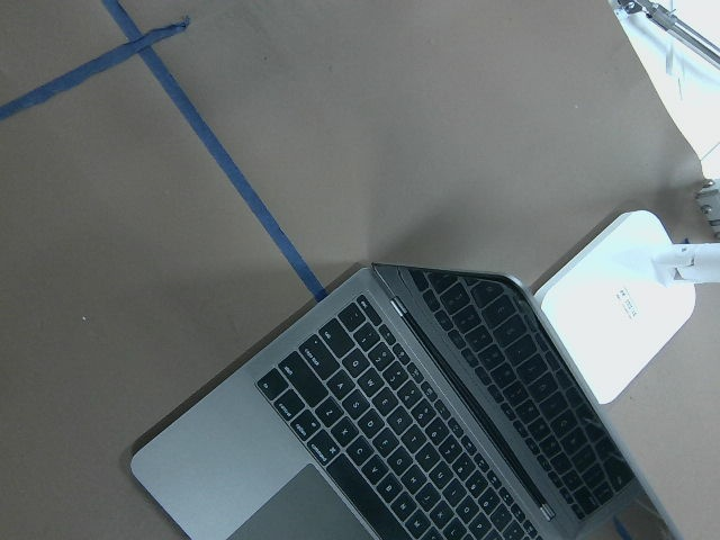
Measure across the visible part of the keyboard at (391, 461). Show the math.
Real size ≈ 10.3 cm
Edge pixels: (346, 496), (453, 415)
Apparent size = √((453 − 346)² + (496 − 415)²) = 134 px
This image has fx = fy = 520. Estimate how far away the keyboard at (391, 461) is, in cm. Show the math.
Depth = focal length × real size / apparent size = 520 × 10.3 / 134 = 40.0 cm
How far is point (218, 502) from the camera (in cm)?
35.4
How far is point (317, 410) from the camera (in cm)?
37.9
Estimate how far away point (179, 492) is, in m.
0.345
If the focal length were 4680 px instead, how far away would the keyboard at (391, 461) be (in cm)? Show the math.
Depth = focal length × real size / apparent size = 4680 × 10.3 / 134 = 359.7 cm
